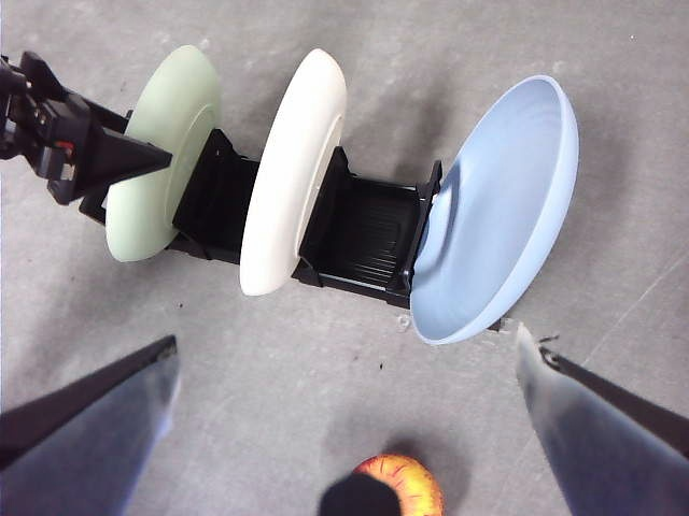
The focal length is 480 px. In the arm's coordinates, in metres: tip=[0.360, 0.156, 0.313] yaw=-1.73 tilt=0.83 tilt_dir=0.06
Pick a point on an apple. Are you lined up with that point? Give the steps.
Apple: at (397, 486)
Spot straight below the gripper: (431, 439)
Gap right in the picture ≈ -0.020 m
Gap up in the picture ≈ -0.035 m
Picture right, in the arm's axes = (cos(yaw), sin(yaw)) = (cos(-1.73), sin(-1.73)) = (-0.159, -0.987)
Picture up, in the arm's axes = (-sin(yaw), cos(yaw)) = (0.987, -0.159)
Move = gap right × picture right + gap up × picture up = -0.020 × (-0.159, -0.987) + (-0.035) × (0.987, -0.159) = (-0.031, 0.025) m
Goal = tip + move = (0.360, 0.156) + (-0.031, 0.025) = (0.329, 0.181) m
Distance to move = √((-0.031)² + 0.025²) = 0.040 m
Lined up (within 0.02 m)? 0.040 ≥ 0.02, so no
